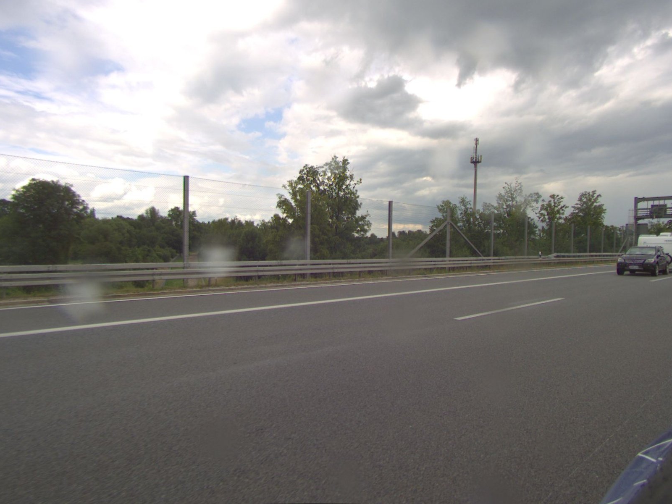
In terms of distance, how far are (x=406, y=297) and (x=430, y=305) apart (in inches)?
58.3

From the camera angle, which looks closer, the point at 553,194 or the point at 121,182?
the point at 121,182

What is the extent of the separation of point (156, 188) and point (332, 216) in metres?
30.6

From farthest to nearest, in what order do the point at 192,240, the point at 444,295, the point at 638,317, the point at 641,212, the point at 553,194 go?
1. the point at 553,194
2. the point at 641,212
3. the point at 192,240
4. the point at 444,295
5. the point at 638,317

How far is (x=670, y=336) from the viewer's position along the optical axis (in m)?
7.27

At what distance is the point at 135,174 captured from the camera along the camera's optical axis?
14.2m

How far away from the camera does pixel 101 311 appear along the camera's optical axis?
29.9ft

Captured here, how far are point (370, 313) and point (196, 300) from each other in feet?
15.9

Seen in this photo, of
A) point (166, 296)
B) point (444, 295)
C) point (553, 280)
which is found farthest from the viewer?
point (553, 280)

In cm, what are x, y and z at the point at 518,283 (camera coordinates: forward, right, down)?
(1750, 744, 124)

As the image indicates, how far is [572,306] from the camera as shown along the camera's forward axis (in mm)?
10794

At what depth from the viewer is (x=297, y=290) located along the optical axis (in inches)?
552

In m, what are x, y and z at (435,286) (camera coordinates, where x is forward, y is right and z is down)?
(15.71, 3.68, 1.24)

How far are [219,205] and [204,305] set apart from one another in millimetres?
7053

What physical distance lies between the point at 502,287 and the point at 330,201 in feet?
89.5

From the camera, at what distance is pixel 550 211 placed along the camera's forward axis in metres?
77.3

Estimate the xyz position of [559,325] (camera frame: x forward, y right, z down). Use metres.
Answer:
(8.18, 4.25, 1.34)

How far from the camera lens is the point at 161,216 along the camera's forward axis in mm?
14682

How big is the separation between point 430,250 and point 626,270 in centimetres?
2821

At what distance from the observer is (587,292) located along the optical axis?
14106 mm

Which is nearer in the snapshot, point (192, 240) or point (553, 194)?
point (192, 240)

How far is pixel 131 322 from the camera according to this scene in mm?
7858

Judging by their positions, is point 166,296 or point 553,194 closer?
point 166,296
